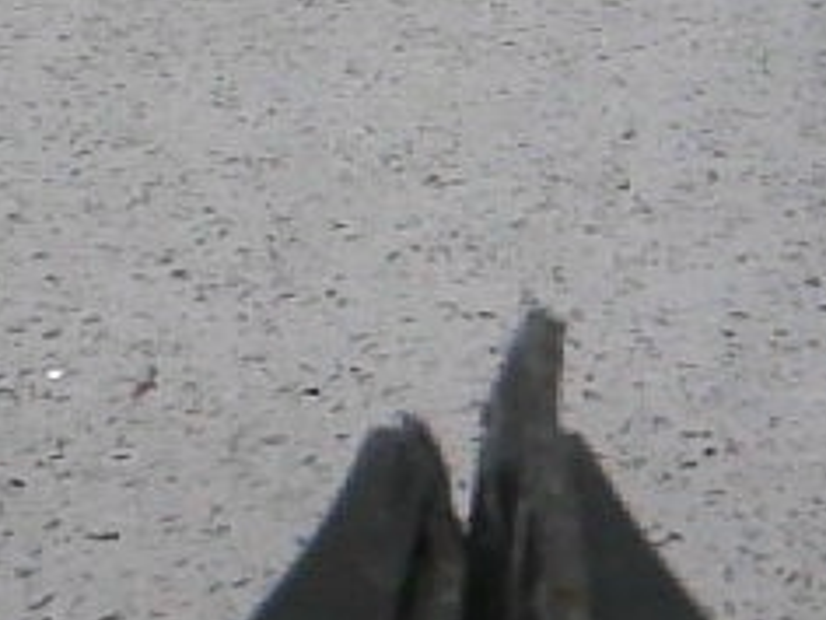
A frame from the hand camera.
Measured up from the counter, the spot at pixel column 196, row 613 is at 0 centimeters.
